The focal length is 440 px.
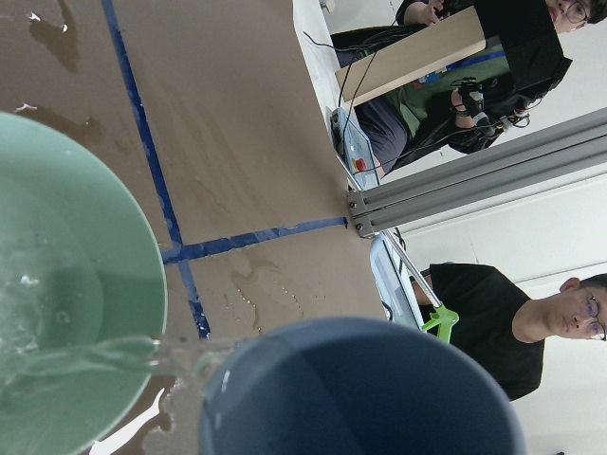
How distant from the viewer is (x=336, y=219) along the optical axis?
0.568 meters

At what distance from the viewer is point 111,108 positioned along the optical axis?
0.264 metres

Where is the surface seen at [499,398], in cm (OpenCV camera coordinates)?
(8.9, 7.9, 20.1)

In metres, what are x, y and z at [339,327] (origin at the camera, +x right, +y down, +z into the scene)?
(0.018, 0.054, 0.234)

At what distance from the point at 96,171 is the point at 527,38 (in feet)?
3.882

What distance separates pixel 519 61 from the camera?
1093 mm

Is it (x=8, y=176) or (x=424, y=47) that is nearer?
(x=8, y=176)

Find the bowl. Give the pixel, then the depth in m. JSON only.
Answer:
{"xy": [96, 275], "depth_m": 0.200}

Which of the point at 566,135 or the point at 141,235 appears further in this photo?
the point at 566,135

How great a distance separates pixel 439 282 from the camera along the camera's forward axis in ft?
4.956

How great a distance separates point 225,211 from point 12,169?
178 millimetres

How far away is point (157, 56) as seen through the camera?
0.324m

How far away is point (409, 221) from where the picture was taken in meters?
0.594

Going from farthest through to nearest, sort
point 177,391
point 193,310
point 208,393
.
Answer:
point 193,310
point 177,391
point 208,393

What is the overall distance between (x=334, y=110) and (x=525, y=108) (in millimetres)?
511

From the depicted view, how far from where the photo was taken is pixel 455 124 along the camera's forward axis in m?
1.566

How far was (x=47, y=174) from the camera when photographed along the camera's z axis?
0.179m

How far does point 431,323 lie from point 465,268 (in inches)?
17.06
